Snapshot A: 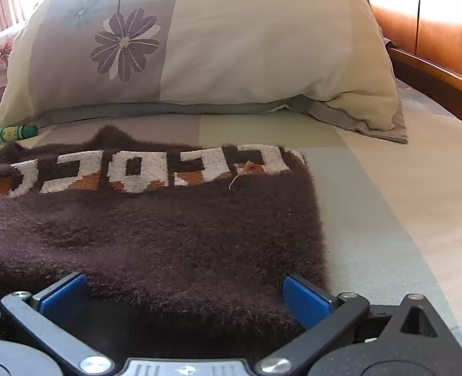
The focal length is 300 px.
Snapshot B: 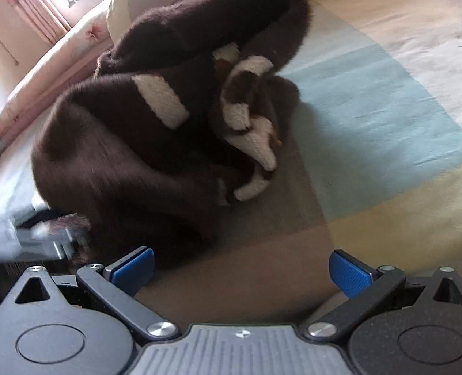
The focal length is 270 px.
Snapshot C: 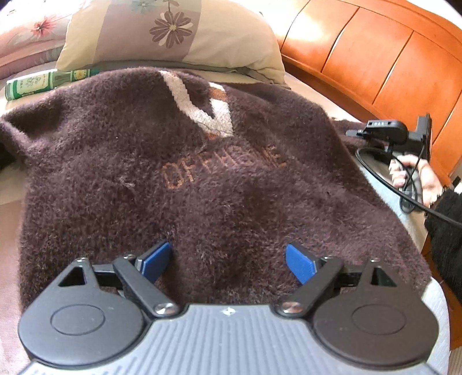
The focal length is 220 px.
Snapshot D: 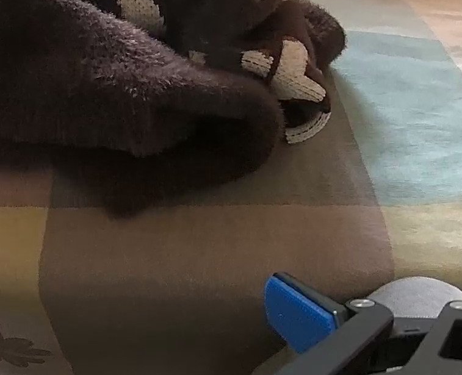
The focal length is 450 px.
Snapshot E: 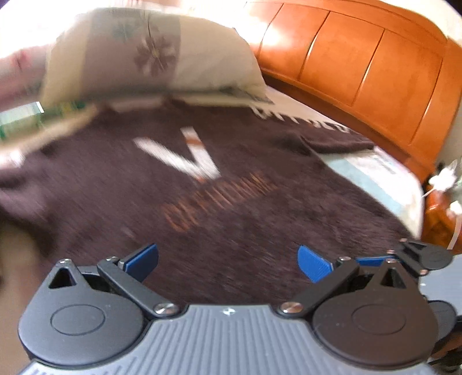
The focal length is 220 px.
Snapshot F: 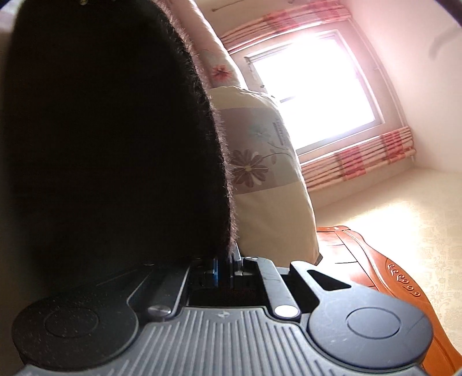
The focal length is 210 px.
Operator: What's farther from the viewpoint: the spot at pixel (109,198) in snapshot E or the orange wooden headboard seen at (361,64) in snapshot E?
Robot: the orange wooden headboard seen at (361,64) in snapshot E
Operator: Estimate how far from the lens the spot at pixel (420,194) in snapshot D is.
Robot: 344 mm
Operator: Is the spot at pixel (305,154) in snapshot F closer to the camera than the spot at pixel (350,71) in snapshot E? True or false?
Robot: false
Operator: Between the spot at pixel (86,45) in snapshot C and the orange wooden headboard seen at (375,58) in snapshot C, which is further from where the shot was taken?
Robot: the orange wooden headboard seen at (375,58) in snapshot C
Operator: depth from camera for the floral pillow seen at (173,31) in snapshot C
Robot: 382 mm
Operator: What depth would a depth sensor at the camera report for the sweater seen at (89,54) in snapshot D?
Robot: 234 mm
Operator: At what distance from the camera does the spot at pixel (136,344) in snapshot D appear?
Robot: 298 mm
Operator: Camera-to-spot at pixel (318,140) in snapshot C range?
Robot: 309 mm
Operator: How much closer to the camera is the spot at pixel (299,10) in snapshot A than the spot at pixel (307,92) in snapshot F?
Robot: 1848 mm
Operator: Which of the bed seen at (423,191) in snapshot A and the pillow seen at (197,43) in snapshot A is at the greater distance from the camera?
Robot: the pillow
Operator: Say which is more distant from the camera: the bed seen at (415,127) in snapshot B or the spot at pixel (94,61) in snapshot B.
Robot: the spot at pixel (94,61) in snapshot B
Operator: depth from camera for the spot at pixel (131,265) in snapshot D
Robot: 278 mm
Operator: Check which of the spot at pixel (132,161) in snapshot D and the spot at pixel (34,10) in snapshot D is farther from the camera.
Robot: the spot at pixel (132,161) in snapshot D
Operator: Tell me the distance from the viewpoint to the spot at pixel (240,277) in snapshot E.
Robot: 174 mm
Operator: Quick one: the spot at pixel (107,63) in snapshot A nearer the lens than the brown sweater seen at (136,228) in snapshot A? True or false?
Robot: false
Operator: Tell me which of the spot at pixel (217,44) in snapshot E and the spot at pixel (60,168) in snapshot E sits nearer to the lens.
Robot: the spot at pixel (60,168) in snapshot E
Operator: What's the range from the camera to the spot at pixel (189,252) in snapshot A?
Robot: 164 mm
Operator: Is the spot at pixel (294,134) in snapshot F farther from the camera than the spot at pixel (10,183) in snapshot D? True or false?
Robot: true
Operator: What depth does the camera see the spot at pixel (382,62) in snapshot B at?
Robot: 296 mm
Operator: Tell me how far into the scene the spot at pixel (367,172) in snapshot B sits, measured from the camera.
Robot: 231 mm
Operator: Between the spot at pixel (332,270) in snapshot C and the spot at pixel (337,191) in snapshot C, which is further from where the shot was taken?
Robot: the spot at pixel (337,191) in snapshot C
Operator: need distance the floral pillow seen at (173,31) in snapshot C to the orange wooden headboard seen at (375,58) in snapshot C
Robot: 689 mm
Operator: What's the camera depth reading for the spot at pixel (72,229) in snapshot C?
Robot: 138 mm
